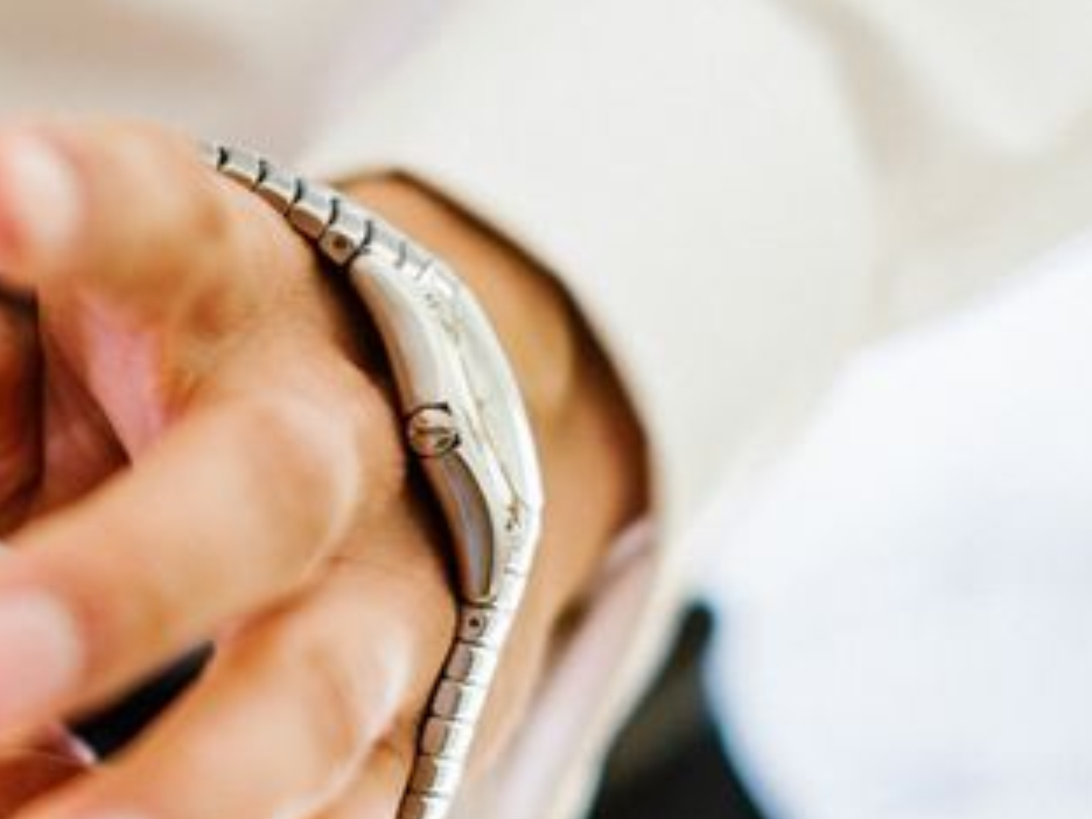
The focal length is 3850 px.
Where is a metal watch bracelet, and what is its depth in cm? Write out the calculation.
Location: (435, 435)
Opposite edges: (211, 141), (456, 792)
Apparent size = sqrt((456 - 211)**2 + (792 - 141)**2) = 696 px
Actual size ~ 7.0 cm
Distance = focal length * actual size / apparent size = 3850 * 7.0 / 696 = 38.7 cm
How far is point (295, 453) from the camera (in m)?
0.35
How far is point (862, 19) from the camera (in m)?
0.49
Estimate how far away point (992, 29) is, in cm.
50.5
